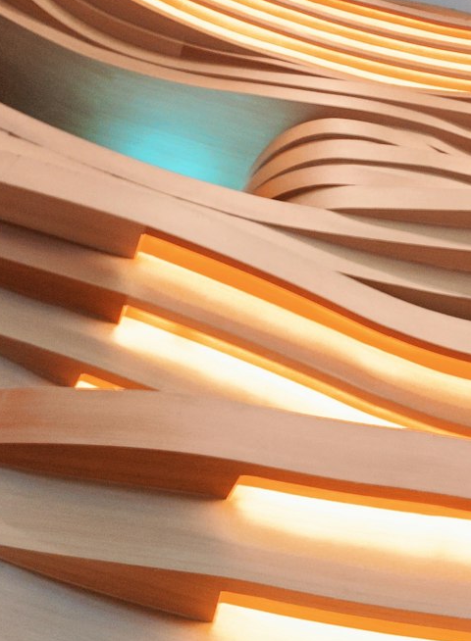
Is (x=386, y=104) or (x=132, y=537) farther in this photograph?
(x=386, y=104)

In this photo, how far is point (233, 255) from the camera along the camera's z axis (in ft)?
11.1

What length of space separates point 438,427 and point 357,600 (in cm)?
111

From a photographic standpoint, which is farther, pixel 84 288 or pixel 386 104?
pixel 386 104

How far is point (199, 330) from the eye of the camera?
128 inches

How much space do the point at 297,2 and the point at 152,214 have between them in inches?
186

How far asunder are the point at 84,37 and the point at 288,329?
10.8ft

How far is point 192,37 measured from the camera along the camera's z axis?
652 centimetres

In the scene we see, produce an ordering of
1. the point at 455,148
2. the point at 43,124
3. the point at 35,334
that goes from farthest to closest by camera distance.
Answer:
the point at 455,148, the point at 43,124, the point at 35,334

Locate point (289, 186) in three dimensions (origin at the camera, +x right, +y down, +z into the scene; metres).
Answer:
(0.25, -0.61, 5.32)

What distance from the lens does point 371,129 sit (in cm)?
583

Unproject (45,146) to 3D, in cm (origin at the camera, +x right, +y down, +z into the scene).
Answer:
(-64, -59, 396)

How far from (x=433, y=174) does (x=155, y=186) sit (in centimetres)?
190

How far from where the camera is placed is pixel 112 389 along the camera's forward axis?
2.81m

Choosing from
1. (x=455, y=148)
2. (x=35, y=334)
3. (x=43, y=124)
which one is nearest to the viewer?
(x=35, y=334)

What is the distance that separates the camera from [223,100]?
612cm

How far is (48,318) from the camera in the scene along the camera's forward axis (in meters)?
3.15

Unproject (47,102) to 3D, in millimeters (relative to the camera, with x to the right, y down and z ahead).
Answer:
(-1029, -1191, 6404)

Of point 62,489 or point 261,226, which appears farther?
point 261,226

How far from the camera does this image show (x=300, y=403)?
325 centimetres

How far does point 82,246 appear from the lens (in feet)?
10.8

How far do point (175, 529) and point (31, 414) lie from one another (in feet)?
1.41

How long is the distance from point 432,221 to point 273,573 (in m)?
2.57
